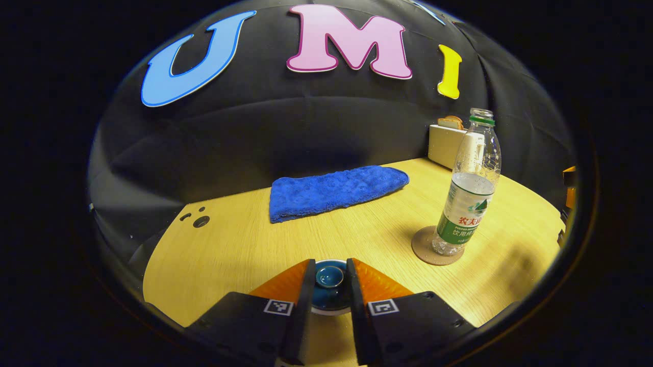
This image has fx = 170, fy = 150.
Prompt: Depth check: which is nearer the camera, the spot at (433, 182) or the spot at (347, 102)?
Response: spot at (347, 102)

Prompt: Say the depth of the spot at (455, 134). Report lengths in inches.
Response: 14.9

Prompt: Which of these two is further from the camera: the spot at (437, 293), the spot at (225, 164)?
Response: spot at (225, 164)

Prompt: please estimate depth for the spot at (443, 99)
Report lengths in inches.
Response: 15.7

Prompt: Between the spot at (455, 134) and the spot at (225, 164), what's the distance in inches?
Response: 27.3

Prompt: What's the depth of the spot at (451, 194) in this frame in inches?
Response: 6.2

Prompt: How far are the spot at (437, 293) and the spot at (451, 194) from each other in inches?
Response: 5.8

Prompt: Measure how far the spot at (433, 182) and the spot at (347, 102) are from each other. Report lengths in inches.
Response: 13.6

